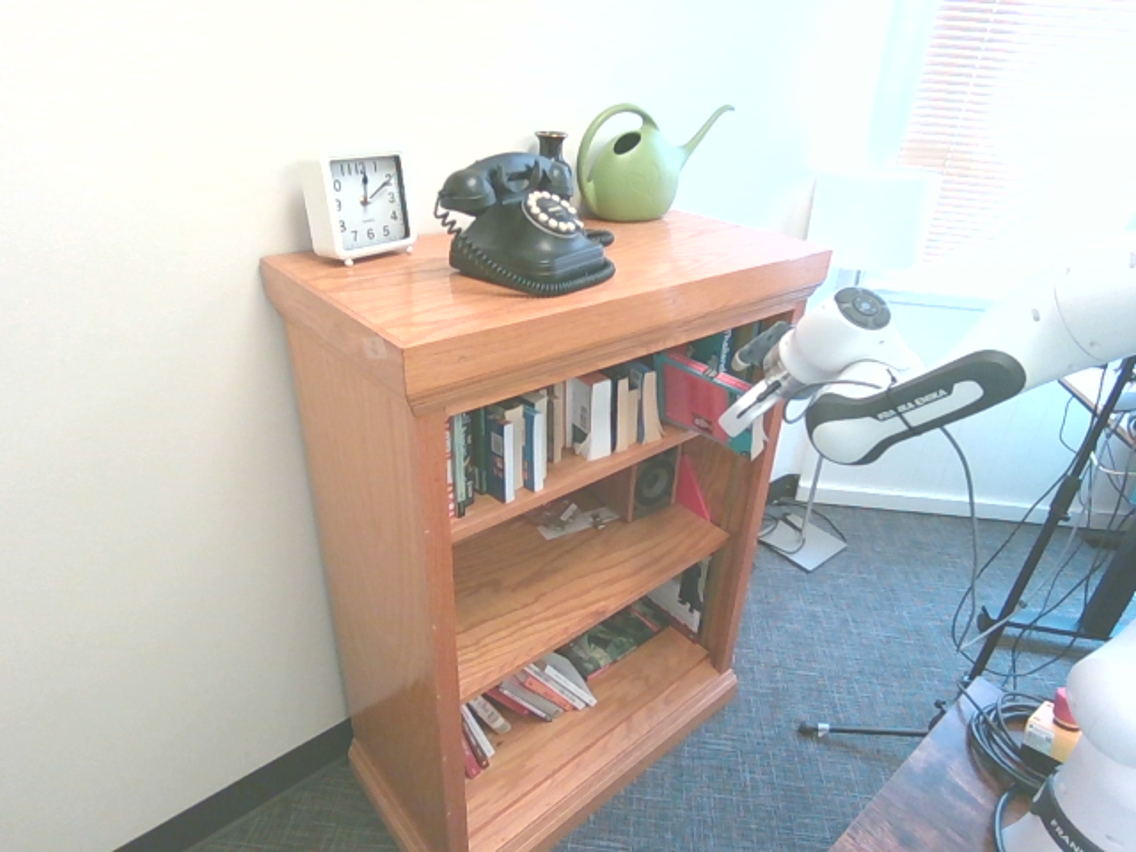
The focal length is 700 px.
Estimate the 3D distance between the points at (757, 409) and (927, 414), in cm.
24.5
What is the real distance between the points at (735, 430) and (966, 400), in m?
0.326
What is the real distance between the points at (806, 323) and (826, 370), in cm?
6.6
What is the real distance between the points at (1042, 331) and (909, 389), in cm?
13.2
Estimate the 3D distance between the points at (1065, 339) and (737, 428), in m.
0.414
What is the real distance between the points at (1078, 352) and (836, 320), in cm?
24.7
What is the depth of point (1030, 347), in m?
0.674
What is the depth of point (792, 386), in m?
0.947
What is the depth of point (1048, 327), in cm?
66.0
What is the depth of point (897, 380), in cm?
84.8
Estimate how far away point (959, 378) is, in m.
0.711
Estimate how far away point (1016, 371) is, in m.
0.683
